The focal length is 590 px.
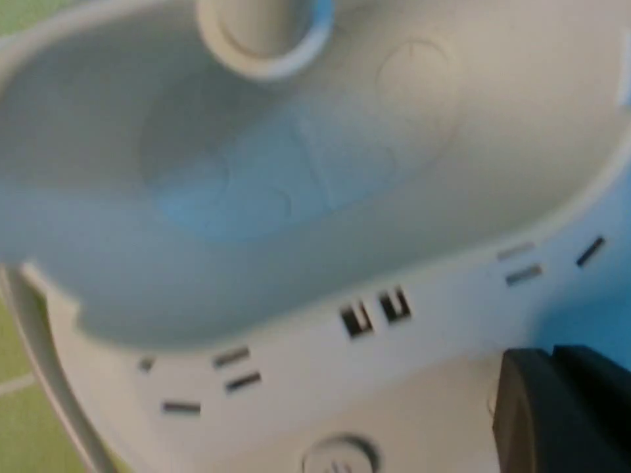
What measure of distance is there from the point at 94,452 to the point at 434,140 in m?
0.112

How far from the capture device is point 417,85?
0.115 meters

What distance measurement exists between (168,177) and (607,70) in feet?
0.261

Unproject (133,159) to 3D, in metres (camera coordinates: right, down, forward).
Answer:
(-0.033, -0.014, 0.108)

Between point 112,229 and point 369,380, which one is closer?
point 112,229

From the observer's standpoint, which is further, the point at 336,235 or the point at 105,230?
the point at 336,235

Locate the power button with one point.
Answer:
[338, 460]

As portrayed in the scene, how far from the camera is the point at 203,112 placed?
114mm

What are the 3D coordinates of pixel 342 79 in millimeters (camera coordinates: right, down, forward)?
(5, -30, 115)

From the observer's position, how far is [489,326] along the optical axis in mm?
127

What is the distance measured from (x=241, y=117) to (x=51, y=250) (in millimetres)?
54

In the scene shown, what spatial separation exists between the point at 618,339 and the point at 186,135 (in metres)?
0.102

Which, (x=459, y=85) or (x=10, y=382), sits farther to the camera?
(x=10, y=382)

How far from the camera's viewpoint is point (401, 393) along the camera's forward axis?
13.0cm

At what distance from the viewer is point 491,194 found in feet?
0.272

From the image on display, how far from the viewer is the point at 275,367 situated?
4.97 inches

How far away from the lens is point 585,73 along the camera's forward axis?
0.066m

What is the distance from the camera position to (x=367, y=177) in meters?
0.119
